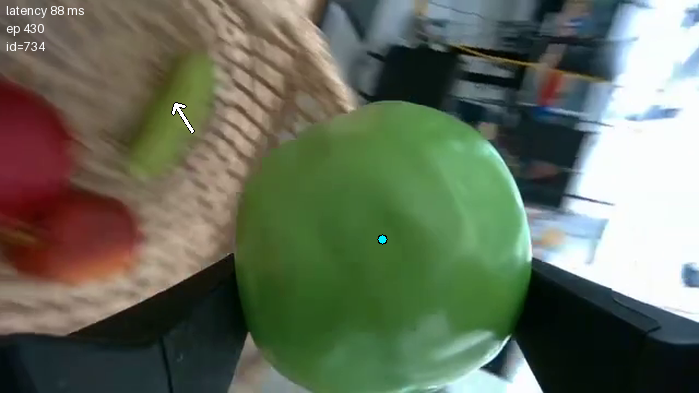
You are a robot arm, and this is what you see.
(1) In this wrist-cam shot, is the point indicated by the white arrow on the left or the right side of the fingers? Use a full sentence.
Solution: To reach the point indicated by the white arrow, the hand has to go left.
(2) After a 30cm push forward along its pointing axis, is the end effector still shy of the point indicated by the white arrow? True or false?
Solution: False
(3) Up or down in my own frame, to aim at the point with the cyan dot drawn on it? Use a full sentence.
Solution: In the camera picture, the jaws need to travel toward the point with the cyan dot drawn on it by going up.
